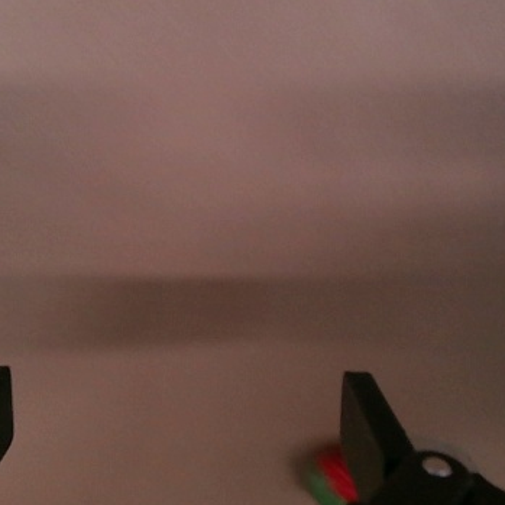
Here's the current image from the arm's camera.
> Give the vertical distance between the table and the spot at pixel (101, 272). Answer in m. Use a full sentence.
Relative to the table, the height of the spot at pixel (101, 272) is 0.000 m.
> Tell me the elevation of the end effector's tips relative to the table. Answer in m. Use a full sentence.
To bring its tips level with the table, the hand must descend 0.075 m.
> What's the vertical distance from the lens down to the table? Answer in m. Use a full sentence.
The lens's height over the table is 0.220 m.
